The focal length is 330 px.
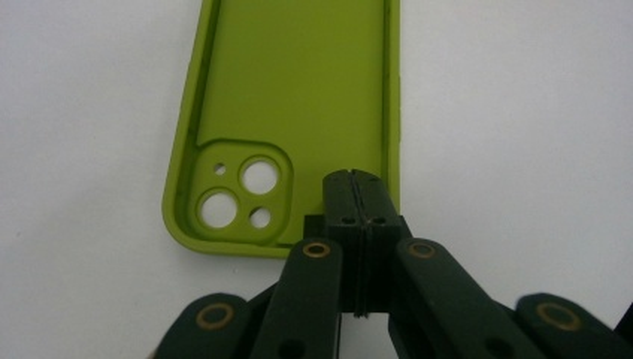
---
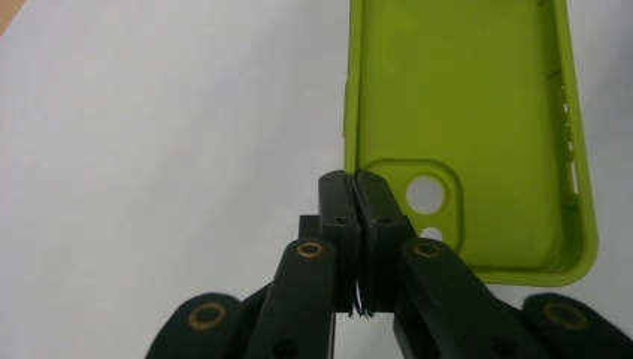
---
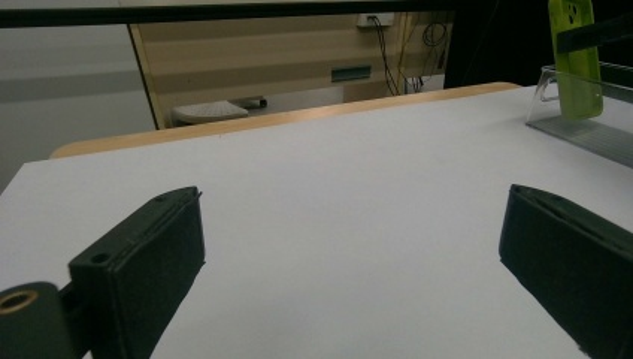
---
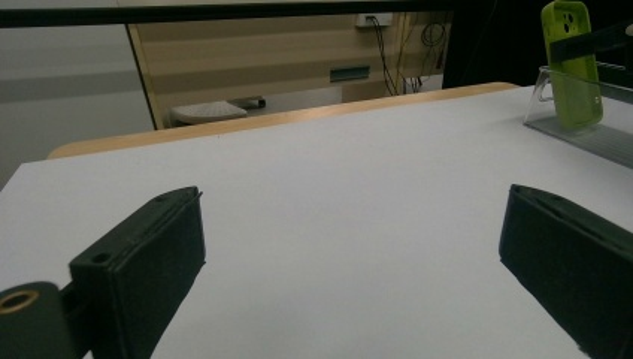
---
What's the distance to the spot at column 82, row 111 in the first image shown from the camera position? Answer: 11.9 cm
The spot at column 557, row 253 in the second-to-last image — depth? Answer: 7.5 cm
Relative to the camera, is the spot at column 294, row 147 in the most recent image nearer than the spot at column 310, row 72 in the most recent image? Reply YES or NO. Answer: YES
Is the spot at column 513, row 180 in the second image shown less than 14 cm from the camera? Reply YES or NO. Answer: YES
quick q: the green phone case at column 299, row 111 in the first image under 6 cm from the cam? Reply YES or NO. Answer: NO
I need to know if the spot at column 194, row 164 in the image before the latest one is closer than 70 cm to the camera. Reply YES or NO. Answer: YES
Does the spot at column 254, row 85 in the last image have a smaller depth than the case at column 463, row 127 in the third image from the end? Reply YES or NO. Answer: NO
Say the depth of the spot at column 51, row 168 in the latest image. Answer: 33.1 cm
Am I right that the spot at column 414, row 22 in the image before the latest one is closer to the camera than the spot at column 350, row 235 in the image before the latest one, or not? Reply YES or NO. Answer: NO
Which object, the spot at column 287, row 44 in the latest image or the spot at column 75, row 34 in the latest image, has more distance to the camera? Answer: the spot at column 287, row 44 in the latest image
